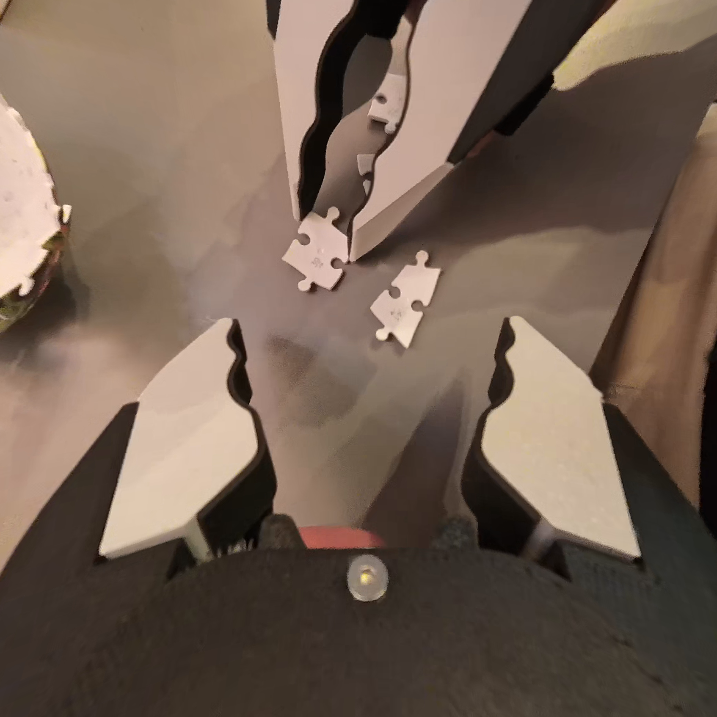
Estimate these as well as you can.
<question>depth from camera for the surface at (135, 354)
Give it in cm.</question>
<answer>It's about 16.0 cm away.</answer>
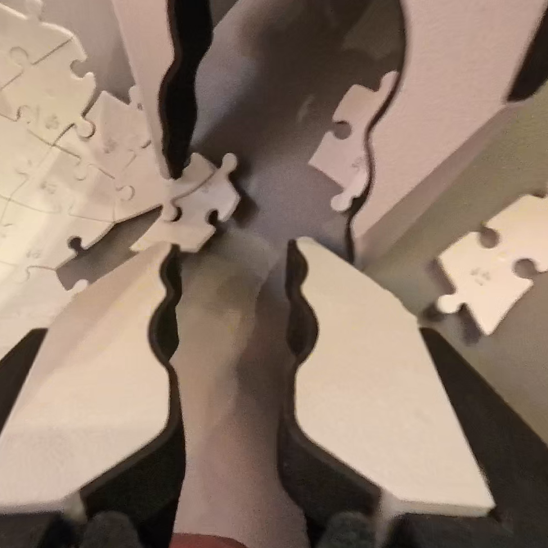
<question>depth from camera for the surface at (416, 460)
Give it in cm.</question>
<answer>It's about 6.9 cm away.</answer>
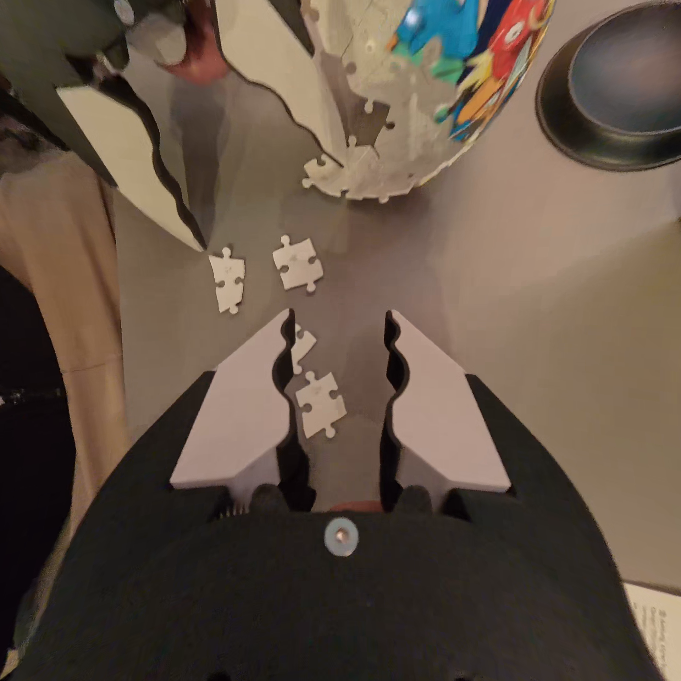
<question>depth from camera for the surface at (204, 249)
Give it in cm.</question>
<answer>It's about 20.0 cm away.</answer>
